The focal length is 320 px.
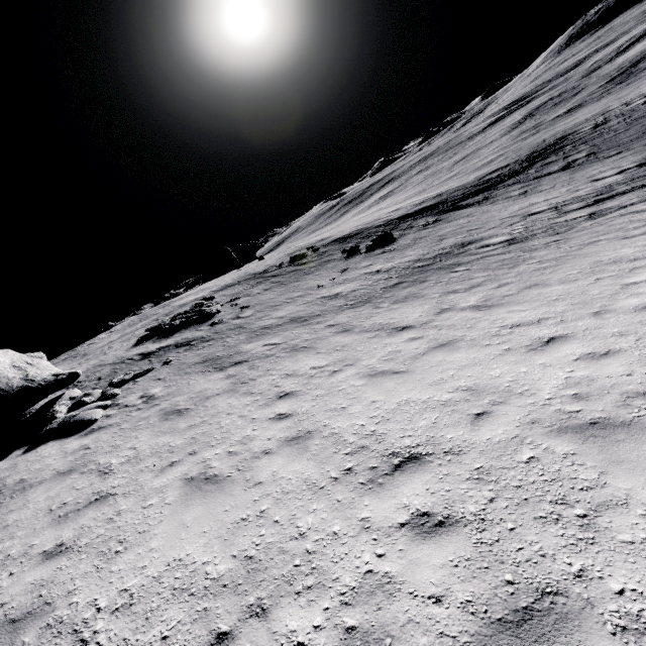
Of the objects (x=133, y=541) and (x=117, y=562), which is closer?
(x=117, y=562)

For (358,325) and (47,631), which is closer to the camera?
(47,631)

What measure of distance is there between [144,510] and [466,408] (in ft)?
18.6

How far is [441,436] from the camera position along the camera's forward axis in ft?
15.9

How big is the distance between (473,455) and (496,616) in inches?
74.9

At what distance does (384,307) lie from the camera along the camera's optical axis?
41.7 feet

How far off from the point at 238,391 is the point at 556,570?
7.88 m

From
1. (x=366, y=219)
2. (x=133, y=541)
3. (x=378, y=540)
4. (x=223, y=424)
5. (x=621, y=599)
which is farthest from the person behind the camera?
(x=366, y=219)

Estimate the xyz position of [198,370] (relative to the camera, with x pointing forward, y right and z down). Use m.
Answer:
(12.14, -4.69, 1.80)

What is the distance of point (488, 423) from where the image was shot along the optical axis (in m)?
4.77

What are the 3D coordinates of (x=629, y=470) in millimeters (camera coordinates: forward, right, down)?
(3314, 3144, 1517)

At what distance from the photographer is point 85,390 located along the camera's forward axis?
14047mm

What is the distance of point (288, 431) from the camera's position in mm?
6426

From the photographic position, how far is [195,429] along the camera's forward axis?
25.6ft

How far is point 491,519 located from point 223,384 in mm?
8365

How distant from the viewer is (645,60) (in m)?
40.0

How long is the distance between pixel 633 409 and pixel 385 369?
4368 millimetres

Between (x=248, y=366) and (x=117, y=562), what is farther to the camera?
(x=248, y=366)

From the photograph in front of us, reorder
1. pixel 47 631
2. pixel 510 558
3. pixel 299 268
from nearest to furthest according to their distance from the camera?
1. pixel 510 558
2. pixel 47 631
3. pixel 299 268

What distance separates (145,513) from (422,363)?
602 centimetres

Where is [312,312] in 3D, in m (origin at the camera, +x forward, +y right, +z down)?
(15.28, -0.50, -0.50)

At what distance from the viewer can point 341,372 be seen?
838cm

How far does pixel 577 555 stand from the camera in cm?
276
